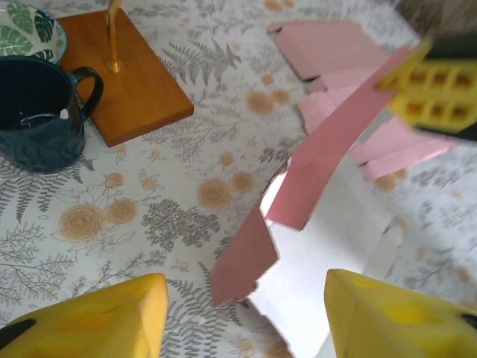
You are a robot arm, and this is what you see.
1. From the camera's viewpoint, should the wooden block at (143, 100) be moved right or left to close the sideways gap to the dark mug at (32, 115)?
left
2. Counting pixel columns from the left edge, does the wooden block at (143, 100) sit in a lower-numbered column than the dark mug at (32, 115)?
no
